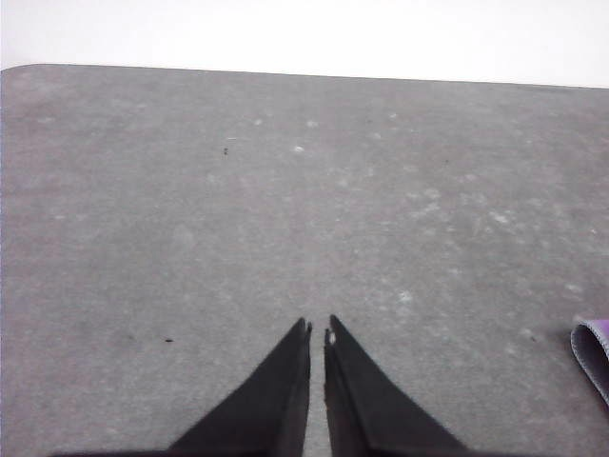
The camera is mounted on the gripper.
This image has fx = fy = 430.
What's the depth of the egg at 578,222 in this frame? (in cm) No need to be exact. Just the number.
not in this picture
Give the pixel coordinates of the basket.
not in this picture
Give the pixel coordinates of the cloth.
592,350
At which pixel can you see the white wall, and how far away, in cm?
304,29, 67 cm
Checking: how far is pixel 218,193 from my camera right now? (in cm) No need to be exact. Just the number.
39
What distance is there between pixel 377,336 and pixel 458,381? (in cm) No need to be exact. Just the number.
5
